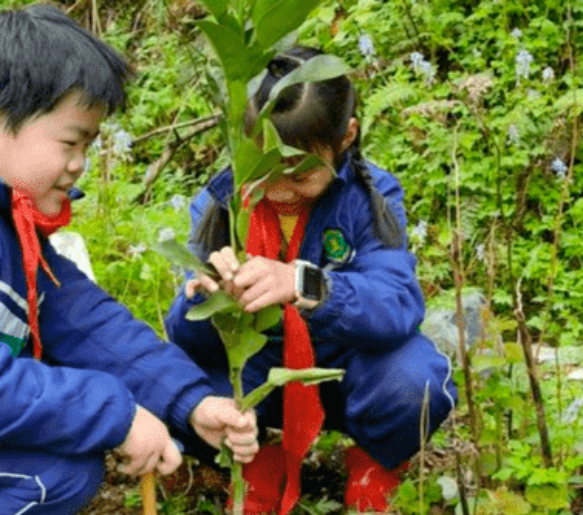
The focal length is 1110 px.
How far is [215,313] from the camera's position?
2123mm

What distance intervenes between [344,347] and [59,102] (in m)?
0.97

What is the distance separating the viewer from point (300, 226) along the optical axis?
9.16 feet

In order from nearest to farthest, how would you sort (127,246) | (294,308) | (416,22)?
(294,308), (127,246), (416,22)

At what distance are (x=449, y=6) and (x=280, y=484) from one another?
8.38ft

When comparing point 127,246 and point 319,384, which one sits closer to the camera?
point 319,384

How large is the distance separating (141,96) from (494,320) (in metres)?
2.87

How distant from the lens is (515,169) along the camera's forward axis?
421cm

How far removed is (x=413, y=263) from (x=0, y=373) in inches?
42.2

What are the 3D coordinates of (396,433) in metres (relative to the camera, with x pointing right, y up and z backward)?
(0.26, -0.43, -2.78)

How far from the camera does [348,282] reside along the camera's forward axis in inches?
100

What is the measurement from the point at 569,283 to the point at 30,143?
7.05ft

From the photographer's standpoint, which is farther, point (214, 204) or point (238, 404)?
point (214, 204)

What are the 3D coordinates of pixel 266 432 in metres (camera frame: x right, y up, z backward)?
(-0.07, -0.48, -3.11)

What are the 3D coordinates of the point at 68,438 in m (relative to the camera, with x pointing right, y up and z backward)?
(-0.47, -0.38, -2.32)

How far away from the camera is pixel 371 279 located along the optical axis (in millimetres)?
2612

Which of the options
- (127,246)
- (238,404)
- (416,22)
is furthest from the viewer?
(416,22)

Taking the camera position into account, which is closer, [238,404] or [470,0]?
[238,404]

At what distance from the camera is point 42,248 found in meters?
2.64

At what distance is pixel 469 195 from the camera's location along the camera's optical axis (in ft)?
13.9

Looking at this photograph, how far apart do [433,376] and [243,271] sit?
771 millimetres

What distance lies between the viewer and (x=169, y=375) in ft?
8.64

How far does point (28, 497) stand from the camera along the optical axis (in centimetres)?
237
